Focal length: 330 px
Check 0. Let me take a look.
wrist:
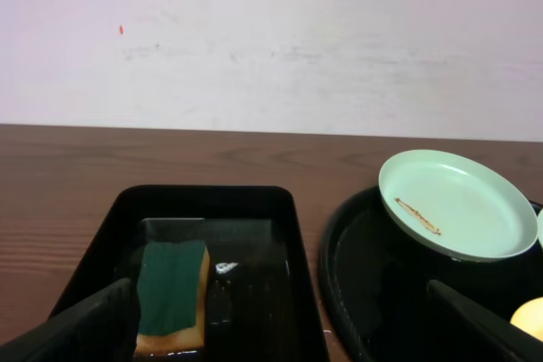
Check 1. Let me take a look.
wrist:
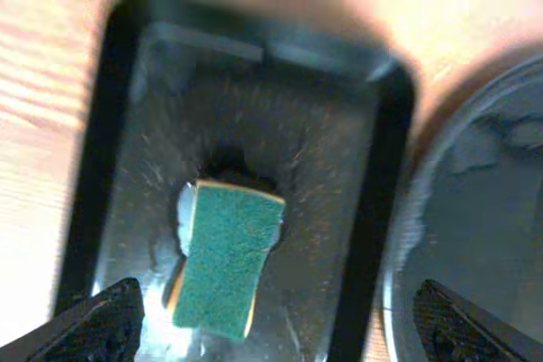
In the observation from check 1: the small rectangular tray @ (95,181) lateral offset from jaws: Left: 11.0 centimeters.
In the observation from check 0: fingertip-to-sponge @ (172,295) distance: 18.8 centimeters.
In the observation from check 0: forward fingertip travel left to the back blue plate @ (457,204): 28.7 centimeters.
